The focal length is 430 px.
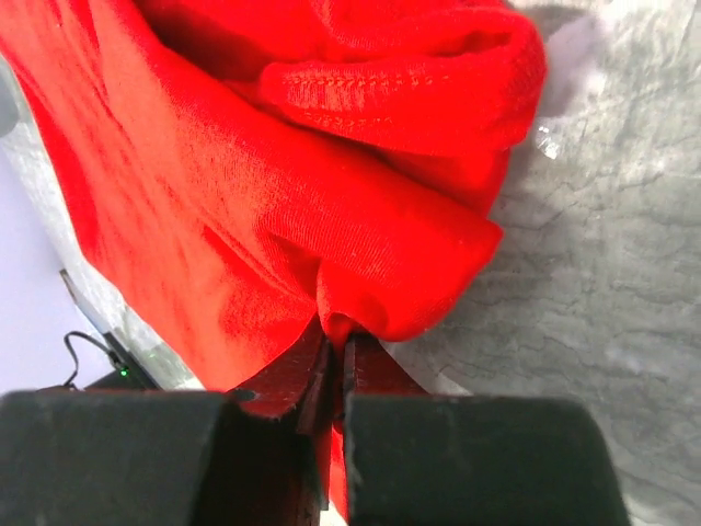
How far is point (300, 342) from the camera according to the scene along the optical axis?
10.7cm

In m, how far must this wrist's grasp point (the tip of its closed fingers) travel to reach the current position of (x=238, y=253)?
0.042

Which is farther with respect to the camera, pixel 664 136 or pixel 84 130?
pixel 84 130

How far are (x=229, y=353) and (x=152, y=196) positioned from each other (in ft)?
0.265

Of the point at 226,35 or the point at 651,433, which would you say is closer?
the point at 651,433

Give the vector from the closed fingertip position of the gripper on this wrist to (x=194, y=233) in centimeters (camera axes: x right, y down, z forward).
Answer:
(-6.1, -2.9, 2.5)

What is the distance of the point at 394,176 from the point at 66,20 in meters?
0.170

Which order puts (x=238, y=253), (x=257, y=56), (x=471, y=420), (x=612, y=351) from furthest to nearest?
(x=238, y=253), (x=257, y=56), (x=612, y=351), (x=471, y=420)

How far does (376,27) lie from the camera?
8.5 centimetres

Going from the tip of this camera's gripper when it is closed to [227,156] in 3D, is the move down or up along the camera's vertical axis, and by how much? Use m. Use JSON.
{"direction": "up", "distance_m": 0.045}

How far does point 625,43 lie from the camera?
6.7 centimetres

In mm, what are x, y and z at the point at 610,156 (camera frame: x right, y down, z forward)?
(45, -19, 76)

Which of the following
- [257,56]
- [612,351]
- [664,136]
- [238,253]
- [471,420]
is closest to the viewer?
[471,420]

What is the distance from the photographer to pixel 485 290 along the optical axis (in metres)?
0.109

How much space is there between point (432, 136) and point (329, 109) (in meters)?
0.023

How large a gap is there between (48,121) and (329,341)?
26.0cm

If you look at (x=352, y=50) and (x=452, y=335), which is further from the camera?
(x=452, y=335)

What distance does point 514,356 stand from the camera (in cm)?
11.2

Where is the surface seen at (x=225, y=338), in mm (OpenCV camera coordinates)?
(-57, 33, 183)

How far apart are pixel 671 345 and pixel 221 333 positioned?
0.515 ft

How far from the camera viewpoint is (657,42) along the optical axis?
0.211ft

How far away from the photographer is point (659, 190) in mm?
73

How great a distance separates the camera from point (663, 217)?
2.93 inches

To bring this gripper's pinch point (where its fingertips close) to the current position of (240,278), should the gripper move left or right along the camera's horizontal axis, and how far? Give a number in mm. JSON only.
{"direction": "left", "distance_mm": 39}

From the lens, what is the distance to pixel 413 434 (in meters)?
0.032

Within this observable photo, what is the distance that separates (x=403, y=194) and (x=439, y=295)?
0.077 ft

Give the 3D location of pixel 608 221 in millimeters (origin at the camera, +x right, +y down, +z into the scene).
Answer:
(47, -7, 81)
